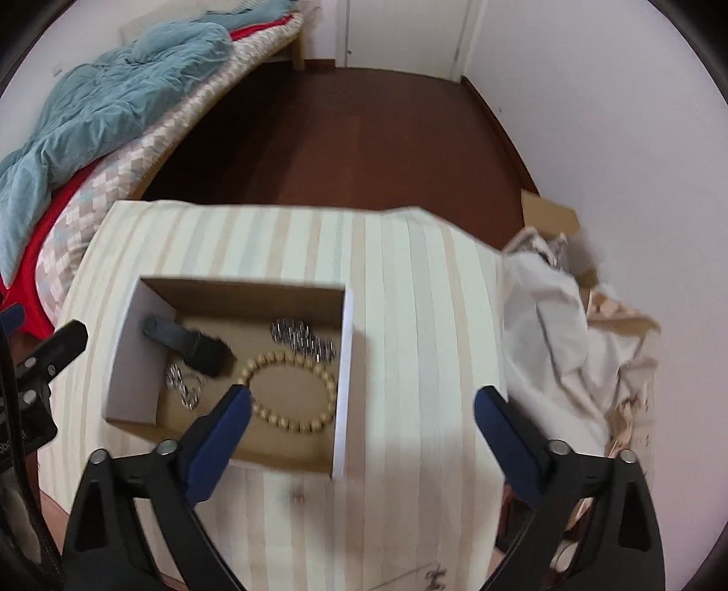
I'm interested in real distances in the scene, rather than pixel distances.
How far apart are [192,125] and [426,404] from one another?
823 millimetres

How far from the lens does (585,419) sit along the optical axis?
44.7 centimetres

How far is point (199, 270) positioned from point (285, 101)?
1.508 m

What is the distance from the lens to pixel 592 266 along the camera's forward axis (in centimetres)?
61.0

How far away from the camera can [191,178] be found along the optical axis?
3.033 feet

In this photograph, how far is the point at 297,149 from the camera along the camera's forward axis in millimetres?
1016

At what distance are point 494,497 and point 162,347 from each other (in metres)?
0.333

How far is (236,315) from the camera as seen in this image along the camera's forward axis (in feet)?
0.764

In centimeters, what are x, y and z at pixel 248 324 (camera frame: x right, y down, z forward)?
(-10.3, 1.4, 23.9)

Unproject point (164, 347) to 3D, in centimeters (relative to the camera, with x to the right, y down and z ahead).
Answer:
(-18.6, 3.6, 21.4)

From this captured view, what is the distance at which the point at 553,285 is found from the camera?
51.2 centimetres

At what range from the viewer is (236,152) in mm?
998

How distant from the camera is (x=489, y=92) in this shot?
119.3cm

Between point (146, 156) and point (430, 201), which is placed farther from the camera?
point (430, 201)

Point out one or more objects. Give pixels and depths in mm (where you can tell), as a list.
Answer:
- open cardboard box (220,303): 210 mm
- striped bench (410,318): 253 mm
- silver chain (305,339)
- beaded bracelet (291,391)
- black strap (187,341): 182 mm

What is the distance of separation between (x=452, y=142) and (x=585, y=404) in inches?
48.25

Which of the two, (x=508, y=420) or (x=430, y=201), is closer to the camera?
(x=508, y=420)

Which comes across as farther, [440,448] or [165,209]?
[165,209]
